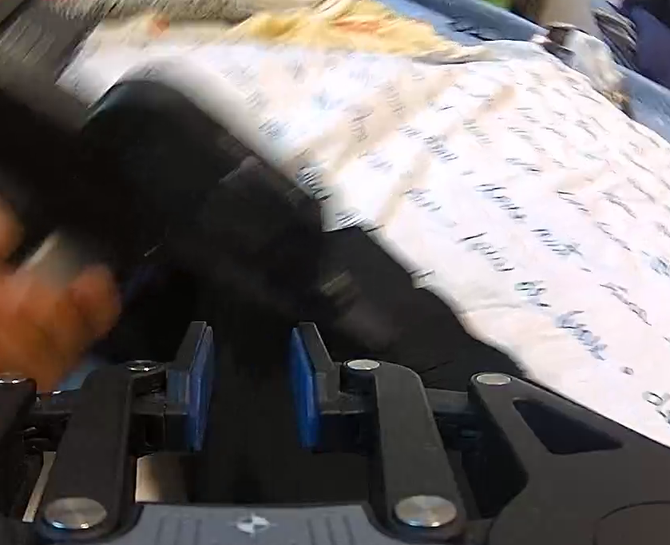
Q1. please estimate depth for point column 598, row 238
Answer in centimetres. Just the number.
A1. 46.6

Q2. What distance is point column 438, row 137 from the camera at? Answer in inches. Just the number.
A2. 21.8

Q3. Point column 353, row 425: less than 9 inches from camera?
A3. yes

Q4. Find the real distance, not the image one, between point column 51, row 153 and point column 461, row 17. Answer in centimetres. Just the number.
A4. 128.3

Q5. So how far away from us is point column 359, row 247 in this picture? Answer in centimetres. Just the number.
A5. 36.3

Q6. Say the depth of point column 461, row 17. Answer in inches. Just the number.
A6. 49.8

